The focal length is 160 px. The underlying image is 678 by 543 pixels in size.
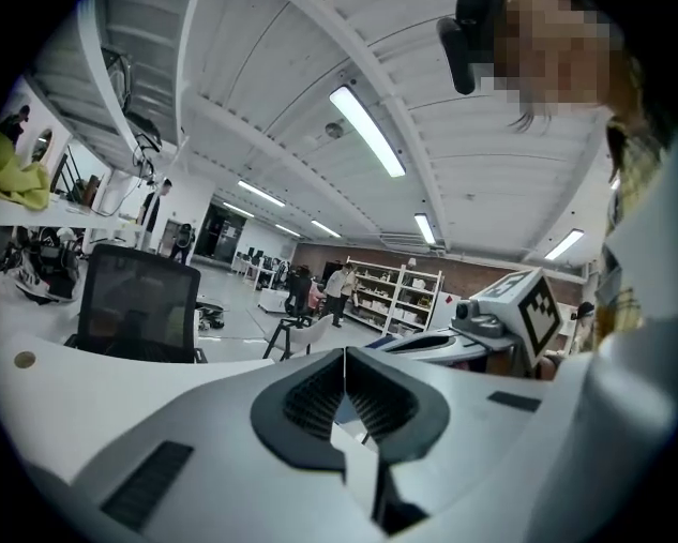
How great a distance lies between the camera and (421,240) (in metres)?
3.848

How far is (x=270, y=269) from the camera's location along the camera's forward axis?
4785 mm

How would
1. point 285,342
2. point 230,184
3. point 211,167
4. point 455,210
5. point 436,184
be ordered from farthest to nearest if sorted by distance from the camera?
point 230,184, point 211,167, point 455,210, point 436,184, point 285,342

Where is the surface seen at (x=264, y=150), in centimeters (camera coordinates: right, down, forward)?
(-119.8, -192.5, 207.5)

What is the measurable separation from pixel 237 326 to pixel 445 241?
4.398 meters

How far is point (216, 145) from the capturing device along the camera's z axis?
224.0cm

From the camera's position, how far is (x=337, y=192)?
10.382 feet

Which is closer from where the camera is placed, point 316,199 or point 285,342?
point 285,342

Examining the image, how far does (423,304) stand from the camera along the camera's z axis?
11.959ft

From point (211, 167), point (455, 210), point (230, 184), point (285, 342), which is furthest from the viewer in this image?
point (230, 184)

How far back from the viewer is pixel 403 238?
412.4 centimetres

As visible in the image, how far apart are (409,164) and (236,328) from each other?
3387mm

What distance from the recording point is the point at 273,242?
516.0 centimetres

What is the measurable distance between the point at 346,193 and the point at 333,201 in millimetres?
362

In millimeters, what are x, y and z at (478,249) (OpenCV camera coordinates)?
(3509, -554, 3313)

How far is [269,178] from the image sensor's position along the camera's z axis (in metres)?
3.273

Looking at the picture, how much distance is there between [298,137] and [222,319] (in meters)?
2.915

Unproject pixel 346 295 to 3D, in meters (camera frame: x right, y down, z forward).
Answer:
(0.181, 0.570, 3.868)

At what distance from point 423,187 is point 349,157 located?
125.4 cm

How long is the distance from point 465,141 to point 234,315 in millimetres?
4008

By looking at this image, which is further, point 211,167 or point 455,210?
point 211,167

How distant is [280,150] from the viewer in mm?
2172

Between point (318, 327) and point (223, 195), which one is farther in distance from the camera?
point (223, 195)
